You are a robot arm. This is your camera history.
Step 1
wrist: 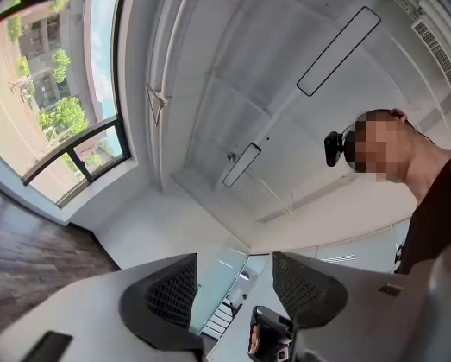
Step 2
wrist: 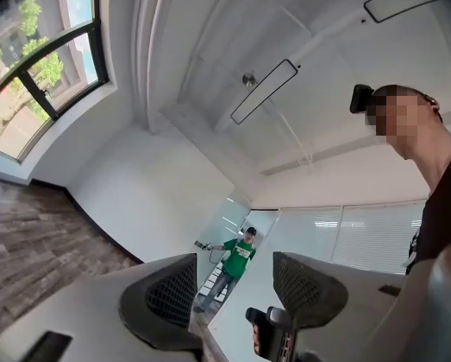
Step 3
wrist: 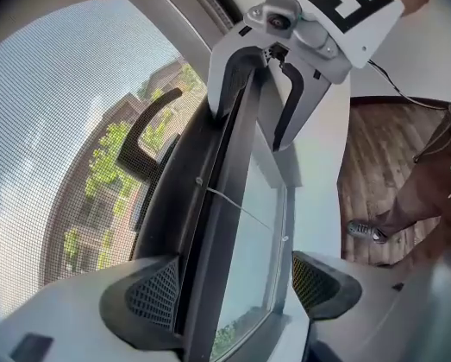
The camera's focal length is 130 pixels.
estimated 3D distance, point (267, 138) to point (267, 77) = 0.25 m
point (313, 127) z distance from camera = 0.43 m
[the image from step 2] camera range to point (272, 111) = 1.78 m
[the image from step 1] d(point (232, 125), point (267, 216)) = 2.37 m
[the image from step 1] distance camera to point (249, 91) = 1.75 m
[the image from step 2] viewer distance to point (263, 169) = 3.06 m
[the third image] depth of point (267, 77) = 0.33 m
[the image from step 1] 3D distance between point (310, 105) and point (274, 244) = 2.59 m
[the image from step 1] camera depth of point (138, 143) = 1.80 m
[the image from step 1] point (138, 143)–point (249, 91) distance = 1.84 m
